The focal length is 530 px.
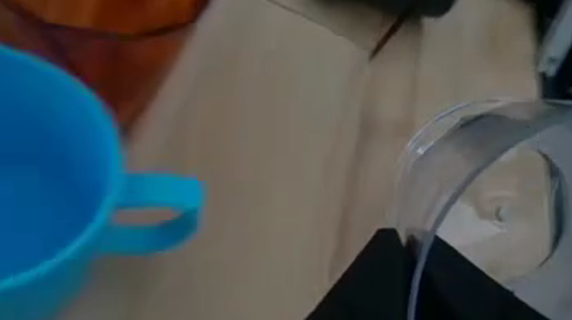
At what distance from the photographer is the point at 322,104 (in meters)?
0.363

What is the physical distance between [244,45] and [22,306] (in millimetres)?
221

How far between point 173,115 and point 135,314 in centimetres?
11.3

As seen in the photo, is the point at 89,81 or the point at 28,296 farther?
the point at 89,81

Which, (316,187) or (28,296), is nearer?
(28,296)

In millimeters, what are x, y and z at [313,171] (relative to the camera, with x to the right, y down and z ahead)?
(18, 7, 334)

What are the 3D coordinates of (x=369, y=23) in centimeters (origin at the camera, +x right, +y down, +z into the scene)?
(7.7, -12.5, 48.2)

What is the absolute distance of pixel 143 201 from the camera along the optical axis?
0.201m

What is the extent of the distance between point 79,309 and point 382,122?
0.271m

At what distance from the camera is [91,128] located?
0.202m

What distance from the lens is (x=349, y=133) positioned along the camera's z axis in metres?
0.362

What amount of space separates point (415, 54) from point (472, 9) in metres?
0.131

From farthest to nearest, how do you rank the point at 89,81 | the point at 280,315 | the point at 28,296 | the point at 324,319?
the point at 280,315
the point at 89,81
the point at 28,296
the point at 324,319

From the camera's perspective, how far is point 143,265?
271 mm

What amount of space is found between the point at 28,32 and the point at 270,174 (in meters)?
0.159

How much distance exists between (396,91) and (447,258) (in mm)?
392

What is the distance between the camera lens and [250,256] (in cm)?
29.3

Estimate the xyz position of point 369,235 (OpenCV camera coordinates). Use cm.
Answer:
(6.1, 5.5, 38.0)

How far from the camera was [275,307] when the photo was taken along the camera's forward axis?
0.932 ft

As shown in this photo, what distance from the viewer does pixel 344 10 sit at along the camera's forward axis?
47.8cm

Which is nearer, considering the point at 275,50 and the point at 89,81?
the point at 89,81

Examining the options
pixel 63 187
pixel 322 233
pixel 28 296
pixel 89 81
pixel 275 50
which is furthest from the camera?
pixel 275 50

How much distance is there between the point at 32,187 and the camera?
24.8 cm
